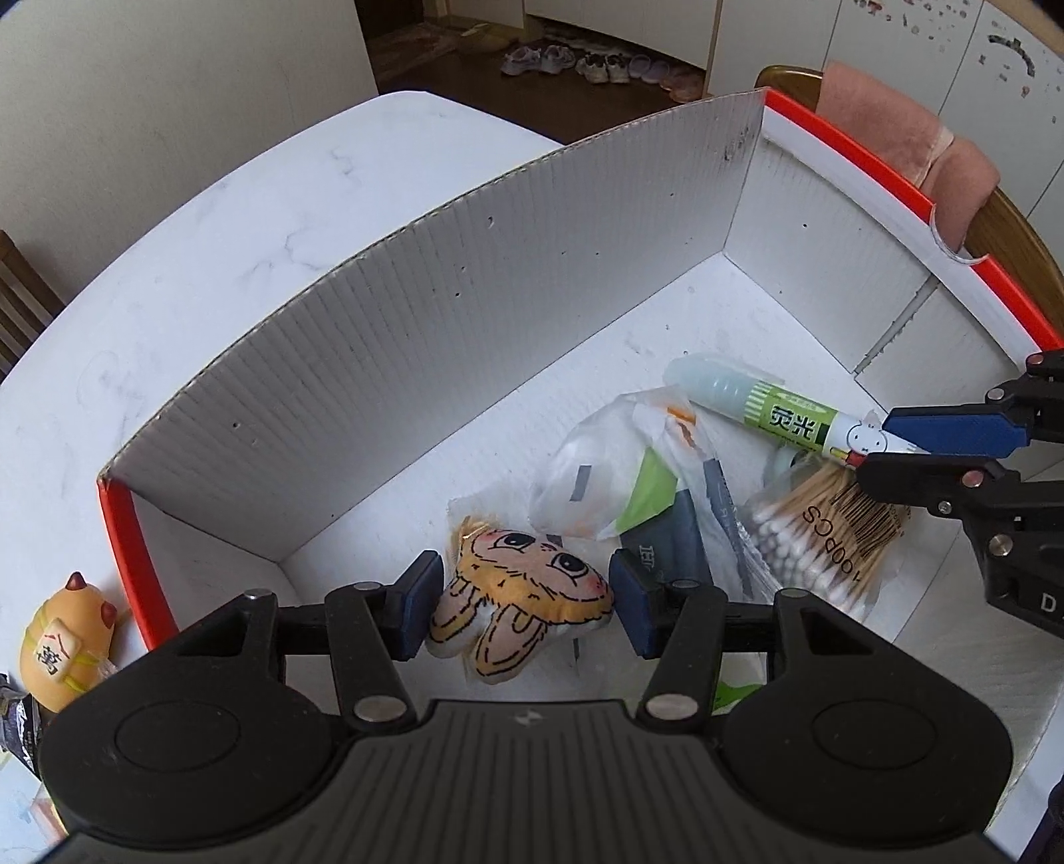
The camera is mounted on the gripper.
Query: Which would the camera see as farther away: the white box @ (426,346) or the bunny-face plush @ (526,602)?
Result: the white box
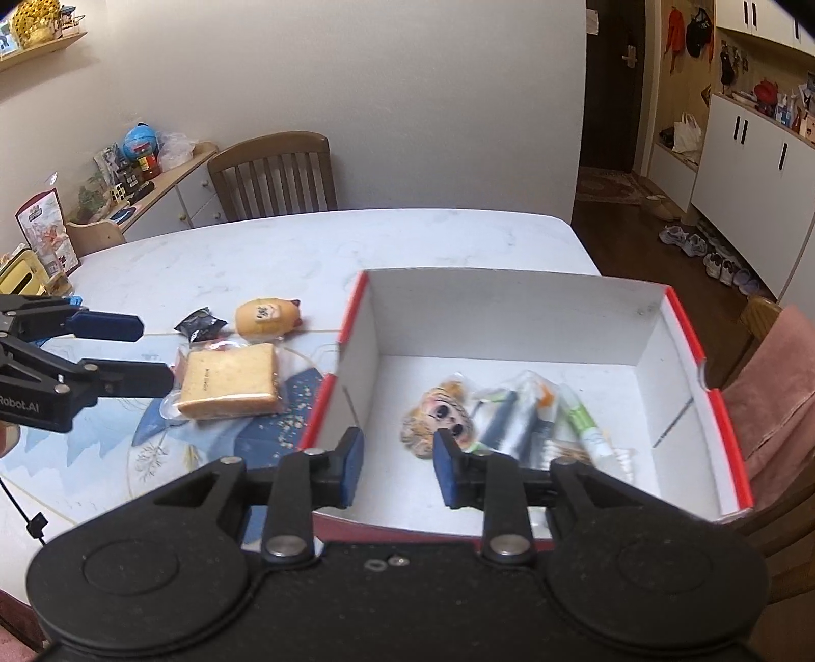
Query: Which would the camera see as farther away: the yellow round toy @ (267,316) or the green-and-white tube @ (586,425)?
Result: the yellow round toy
